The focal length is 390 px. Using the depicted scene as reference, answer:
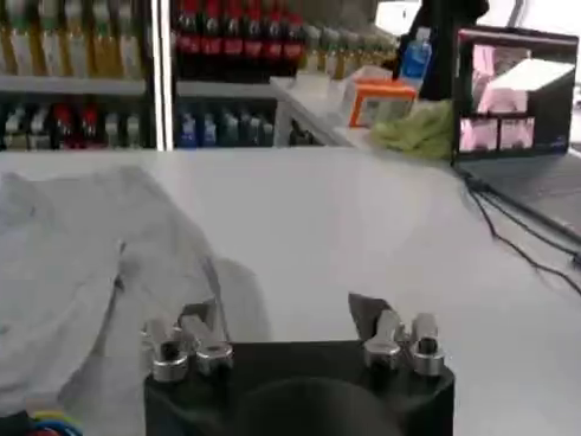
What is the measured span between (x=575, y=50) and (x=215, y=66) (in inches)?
39.25

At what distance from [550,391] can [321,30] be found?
53.19 inches

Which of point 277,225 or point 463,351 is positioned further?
point 277,225

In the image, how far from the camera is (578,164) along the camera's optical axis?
31.81 inches

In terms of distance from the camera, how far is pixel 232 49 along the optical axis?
1.303 meters

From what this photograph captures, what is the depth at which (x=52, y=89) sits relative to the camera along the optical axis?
1158 mm

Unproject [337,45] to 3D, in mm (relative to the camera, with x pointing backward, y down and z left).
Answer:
(-1425, -619, -170)

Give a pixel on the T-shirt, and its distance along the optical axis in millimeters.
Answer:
[24,267], 355 millimeters

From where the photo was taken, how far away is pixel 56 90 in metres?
1.163

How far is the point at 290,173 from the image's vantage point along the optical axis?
0.620 m

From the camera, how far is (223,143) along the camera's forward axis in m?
1.439

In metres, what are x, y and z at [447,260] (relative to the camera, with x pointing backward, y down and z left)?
(-0.469, 0.050, -0.186)

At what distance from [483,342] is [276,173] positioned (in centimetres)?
37.1

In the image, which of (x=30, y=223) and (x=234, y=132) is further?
(x=234, y=132)

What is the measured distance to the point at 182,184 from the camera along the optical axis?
0.538 meters

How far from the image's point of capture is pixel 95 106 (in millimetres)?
1334

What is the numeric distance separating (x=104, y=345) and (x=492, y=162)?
2.404 ft

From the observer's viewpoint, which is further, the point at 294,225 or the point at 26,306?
the point at 294,225
